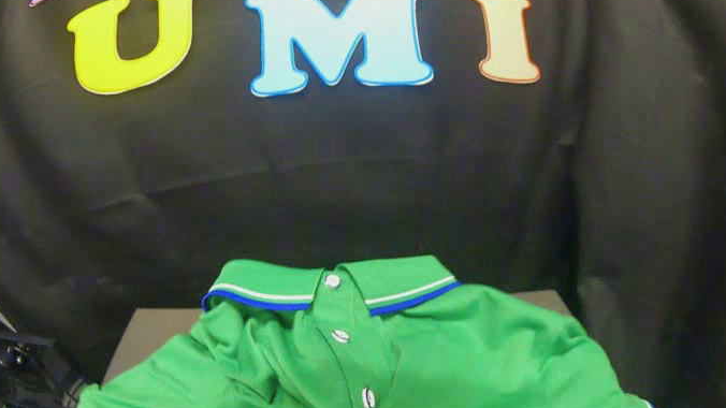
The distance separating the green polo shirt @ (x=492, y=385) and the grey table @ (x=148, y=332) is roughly 10.5 inches.
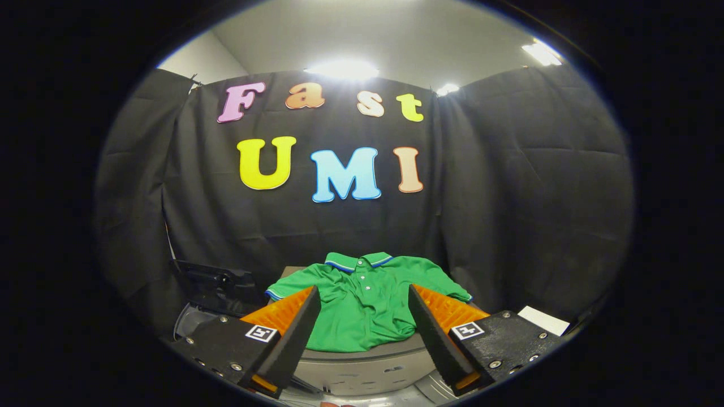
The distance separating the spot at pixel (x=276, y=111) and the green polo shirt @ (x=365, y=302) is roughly 43.1 inches.
